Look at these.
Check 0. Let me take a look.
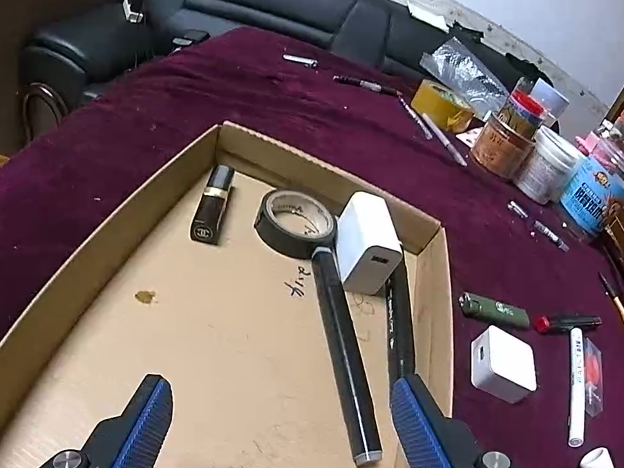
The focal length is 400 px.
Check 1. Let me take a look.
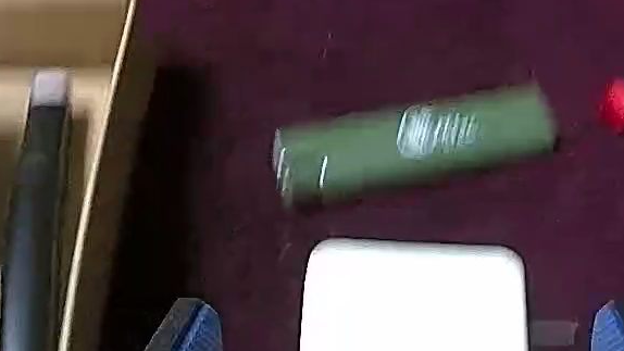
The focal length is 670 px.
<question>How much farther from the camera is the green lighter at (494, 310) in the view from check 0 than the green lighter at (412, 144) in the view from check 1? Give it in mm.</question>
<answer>114 millimetres</answer>
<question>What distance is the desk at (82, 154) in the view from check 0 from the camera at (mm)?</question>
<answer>273 millimetres</answer>
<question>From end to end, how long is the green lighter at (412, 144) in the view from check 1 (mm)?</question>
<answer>82 millimetres</answer>
